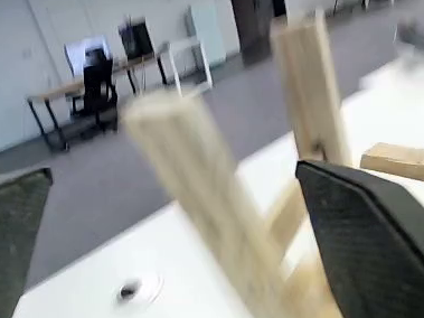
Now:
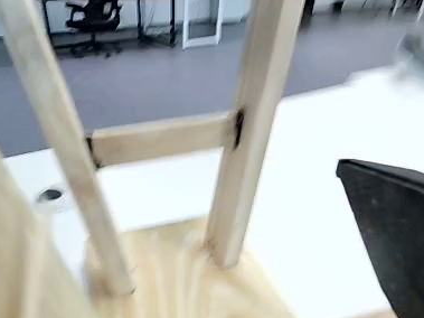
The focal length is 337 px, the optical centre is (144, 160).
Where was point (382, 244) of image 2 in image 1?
on the gripper
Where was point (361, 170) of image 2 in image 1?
on the gripper
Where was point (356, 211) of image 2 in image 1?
on the gripper
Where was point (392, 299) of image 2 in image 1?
on the gripper
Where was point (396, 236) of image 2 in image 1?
on the gripper
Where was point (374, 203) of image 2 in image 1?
on the gripper
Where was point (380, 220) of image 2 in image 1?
on the gripper
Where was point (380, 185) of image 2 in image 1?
on the gripper
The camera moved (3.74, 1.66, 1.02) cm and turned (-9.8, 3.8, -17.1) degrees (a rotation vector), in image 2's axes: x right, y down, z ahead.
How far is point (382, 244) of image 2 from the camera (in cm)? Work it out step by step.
Match in image 1: it moves with the camera, so can't triangulate
Estimated depth ≈ 7.7 cm
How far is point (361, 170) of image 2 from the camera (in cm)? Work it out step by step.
Match in image 1: it moves with the camera, so can't triangulate
Estimated depth ≈ 8.3 cm
